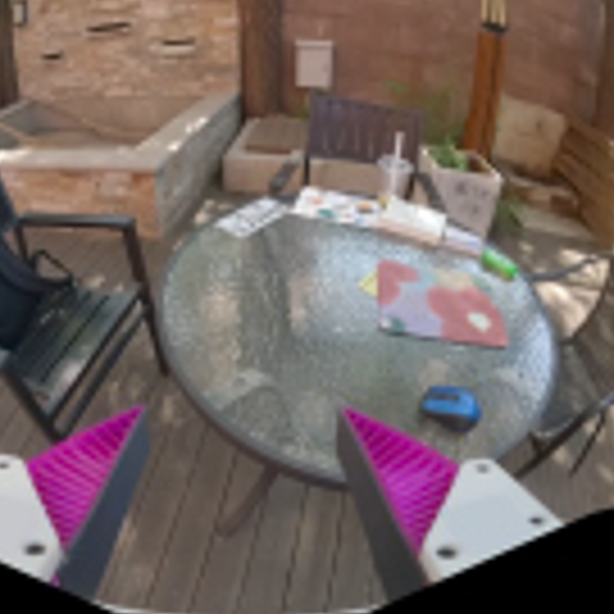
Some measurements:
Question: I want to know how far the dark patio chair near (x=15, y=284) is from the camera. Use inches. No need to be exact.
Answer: Approx. 36 inches

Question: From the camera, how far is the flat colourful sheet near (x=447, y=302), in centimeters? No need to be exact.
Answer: Approx. 73 centimeters

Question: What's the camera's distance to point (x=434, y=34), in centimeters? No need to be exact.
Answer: Approx. 285 centimeters

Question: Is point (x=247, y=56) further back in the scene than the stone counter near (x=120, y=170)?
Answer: Yep

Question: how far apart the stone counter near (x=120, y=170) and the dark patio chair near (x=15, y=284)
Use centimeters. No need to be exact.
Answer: Approx. 111 centimeters

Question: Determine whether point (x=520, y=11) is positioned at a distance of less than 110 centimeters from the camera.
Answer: Nope

